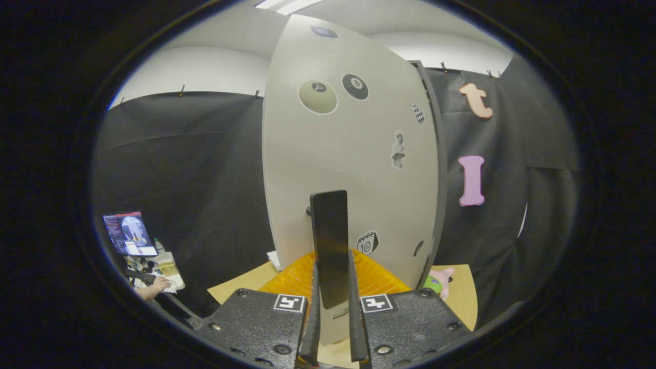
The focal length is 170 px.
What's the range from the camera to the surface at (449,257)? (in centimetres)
74.6 centimetres
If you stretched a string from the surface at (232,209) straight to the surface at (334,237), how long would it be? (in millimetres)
1071 millimetres
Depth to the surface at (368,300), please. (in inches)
2.4 inches
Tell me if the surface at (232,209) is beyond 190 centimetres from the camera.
no
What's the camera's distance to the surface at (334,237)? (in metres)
0.122 metres
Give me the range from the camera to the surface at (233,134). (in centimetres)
93.4 centimetres
